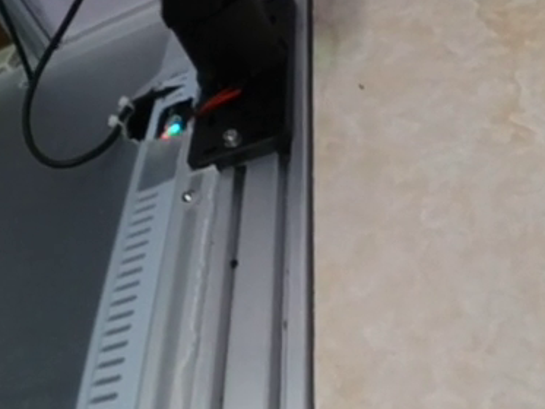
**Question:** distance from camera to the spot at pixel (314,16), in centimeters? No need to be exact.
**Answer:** 57cm.

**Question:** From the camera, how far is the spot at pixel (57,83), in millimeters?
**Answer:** Depth: 694mm.

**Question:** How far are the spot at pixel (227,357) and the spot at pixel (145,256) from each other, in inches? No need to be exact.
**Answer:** It comes to 4in.

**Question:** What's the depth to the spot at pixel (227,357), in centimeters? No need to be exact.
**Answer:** Depth: 36cm.

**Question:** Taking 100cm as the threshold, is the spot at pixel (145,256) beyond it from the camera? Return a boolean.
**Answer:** False

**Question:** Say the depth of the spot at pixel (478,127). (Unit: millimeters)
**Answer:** Maybe 395mm.

